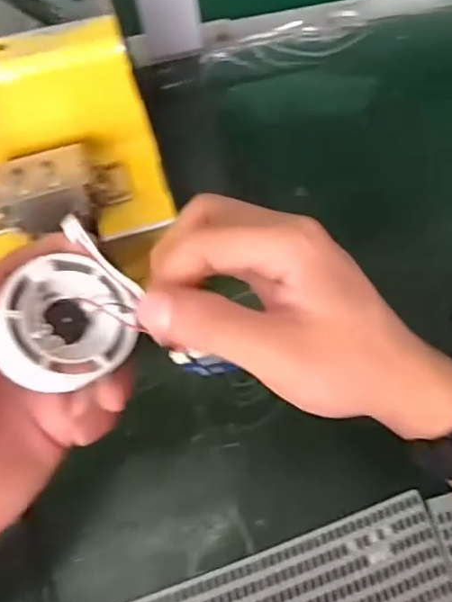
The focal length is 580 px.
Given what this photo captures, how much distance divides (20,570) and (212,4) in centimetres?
67.5

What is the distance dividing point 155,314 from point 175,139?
1.212ft

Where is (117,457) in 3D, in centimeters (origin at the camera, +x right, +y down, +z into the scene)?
(-5.6, 8.4, 33.5)

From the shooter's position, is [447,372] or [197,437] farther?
[197,437]

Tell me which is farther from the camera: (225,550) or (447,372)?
(225,550)

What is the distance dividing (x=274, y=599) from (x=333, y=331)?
0.521ft

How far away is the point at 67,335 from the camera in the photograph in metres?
0.261

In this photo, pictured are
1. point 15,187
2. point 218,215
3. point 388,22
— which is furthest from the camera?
point 388,22

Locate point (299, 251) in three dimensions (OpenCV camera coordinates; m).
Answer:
(0.030, -0.020, 0.225)

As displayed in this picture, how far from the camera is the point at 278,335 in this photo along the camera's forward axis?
218 millimetres

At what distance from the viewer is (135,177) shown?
319mm

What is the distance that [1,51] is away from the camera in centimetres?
27.4

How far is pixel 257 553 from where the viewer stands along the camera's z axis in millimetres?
307

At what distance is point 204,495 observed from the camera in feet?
1.079

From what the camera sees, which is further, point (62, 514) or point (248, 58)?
point (248, 58)

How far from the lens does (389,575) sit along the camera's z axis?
0.295 m

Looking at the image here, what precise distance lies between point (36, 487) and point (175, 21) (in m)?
0.319

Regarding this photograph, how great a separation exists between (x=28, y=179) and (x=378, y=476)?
23.4 centimetres

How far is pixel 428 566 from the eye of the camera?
29.4 cm

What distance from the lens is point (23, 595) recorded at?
0.306m

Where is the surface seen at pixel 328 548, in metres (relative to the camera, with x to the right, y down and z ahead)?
(0.055, 0.128, 0.305)

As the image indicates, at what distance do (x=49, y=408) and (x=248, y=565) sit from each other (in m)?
0.127

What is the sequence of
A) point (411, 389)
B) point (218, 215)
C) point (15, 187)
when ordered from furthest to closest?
point (15, 187) > point (218, 215) > point (411, 389)
